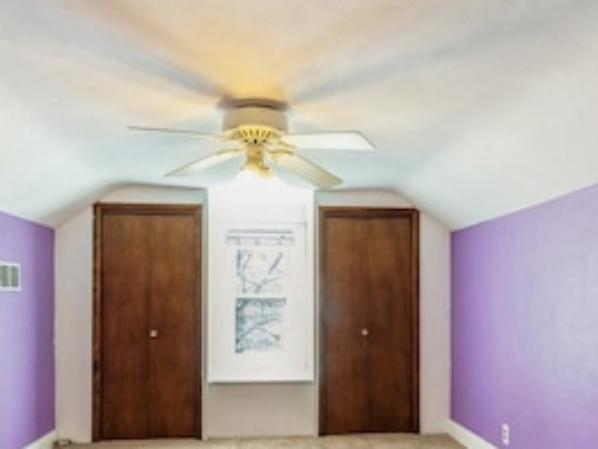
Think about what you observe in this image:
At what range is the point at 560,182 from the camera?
3.64 meters

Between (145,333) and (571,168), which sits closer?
(571,168)

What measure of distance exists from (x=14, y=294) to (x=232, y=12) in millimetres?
3168

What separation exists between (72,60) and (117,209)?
9.92ft

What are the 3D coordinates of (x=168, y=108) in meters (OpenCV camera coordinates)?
(-0.65, -0.54, 3.12)

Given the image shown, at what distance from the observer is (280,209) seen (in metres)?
5.63

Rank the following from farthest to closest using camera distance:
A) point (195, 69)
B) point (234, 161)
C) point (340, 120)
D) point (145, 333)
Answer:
point (145, 333)
point (234, 161)
point (340, 120)
point (195, 69)

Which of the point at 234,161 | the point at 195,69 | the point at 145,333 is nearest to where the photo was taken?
the point at 195,69

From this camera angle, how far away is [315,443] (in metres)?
5.11

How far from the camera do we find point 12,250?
441cm

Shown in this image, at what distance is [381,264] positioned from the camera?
5.69 metres

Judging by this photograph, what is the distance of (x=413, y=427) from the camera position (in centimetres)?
549

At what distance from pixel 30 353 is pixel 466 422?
365 cm

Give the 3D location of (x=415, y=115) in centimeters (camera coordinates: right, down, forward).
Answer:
(60, -53, 331)

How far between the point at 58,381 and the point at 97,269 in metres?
1.03

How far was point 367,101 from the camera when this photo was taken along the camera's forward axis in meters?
3.08

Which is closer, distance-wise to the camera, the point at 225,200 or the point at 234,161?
the point at 234,161

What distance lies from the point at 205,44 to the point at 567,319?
103 inches

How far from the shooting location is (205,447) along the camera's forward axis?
4.94m

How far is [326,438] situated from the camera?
17.3 ft

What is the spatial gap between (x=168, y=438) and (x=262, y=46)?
3.92 m

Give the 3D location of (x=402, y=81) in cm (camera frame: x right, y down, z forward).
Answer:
(44, -60, 280)

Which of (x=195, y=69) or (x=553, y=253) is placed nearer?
(x=195, y=69)
